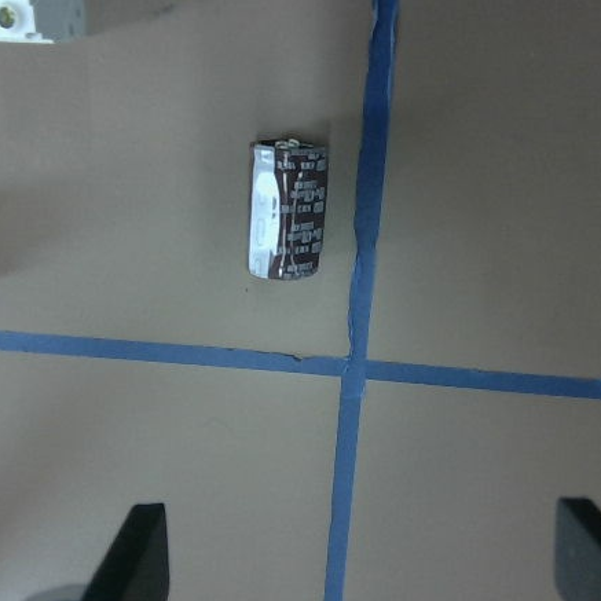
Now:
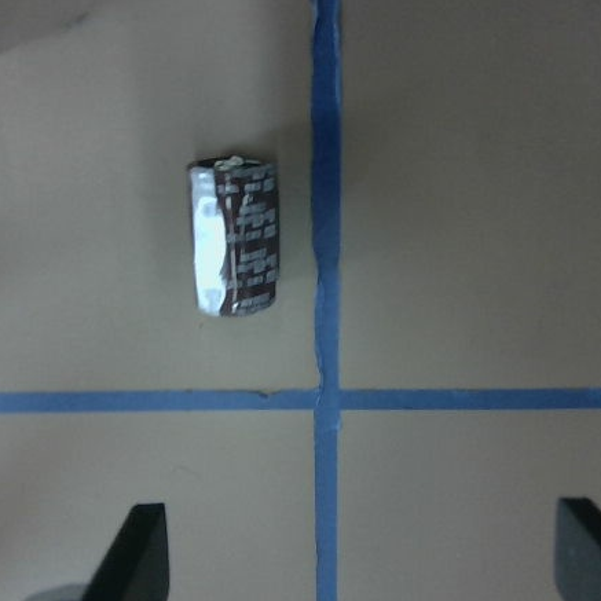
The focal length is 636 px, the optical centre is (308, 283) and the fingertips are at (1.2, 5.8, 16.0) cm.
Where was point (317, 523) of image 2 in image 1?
[334, 485]
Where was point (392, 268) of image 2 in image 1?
[425, 252]
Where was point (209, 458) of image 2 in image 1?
[241, 414]
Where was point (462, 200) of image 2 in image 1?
[494, 195]
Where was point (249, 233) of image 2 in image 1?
[301, 206]
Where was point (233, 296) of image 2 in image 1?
[280, 261]
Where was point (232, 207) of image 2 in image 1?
[288, 182]
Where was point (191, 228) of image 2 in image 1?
[250, 198]
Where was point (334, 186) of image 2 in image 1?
[379, 173]
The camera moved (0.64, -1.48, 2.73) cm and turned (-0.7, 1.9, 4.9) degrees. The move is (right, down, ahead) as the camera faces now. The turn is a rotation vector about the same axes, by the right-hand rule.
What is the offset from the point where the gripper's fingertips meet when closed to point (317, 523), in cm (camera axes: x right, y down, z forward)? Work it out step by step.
In image 1: (334, 485)
Lens distortion: small
Corrected for the turn = (334, 485) rotated by (0.7, -1.9, -4.9) degrees = (330, 474)
Parallax in y = 474 − 523 = -49 px
Pixels from centre = 474 − 283 = 191 px
Depth = (focal length × move down − pixels from centre × move ahead) ÷ parallax = (636 × (-1.48) − 191 × 2.73) ÷ (-49) = (-941.28 − 521.43) ÷ (-49) = -1462.71 ÷ (-49) = 29.9 cm
Right of the camera = (x − centre x) × depth ÷ focal length = (317 − 308) × 29.9 ÷ 636 = 0.4 cm
Down from the camera = (y − centre y) × depth ÷ focal length = (523 − 283) × 29.9 ÷ 636 = 11.3 cm
From the fingertips = (right, down, depth) − fingertips = (0.4, 11.3, 29.9) − (1.2, 5.8, 16.0) = (-0.8, 5.5, 13.9) cm
Between the fingers? no
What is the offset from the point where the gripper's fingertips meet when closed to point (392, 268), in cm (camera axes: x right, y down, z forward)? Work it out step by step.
In image 1: (425, 252)
Lens distortion: small
Corrected for the turn = (425, 252) rotated by (0.7, -1.9, -4.9) degrees = (400, 235)
Parallax in y = 235 − 268 = -33 px
Pixels from centre = 235 − 283 = -48 px
Depth = (focal length × move down − pixels from centre × move ahead) ÷ parallax = (636 × (-1.48) − (-48) × 2.73) ÷ (-33) = (-941.28 − (-131.04)) ÷ (-33) = -810.24 ÷ (-33) = 24.6 cm
Right of the camera = (x − centre x) × depth ÷ focal length = (392 − 308) × 24.6 ÷ 636 = 3.2 cm
Down from the camera = (y − centre y) × depth ÷ focal length = (268 − 283) × 24.6 ÷ 636 = -0.6 cm
From the fingertips = (right, down, depth) − fingertips = (3.2, -0.6, 24.6) − (1.2, 5.8, 16.0) = (2.0, -6.4, 8.6) cm
Between the fingers? no
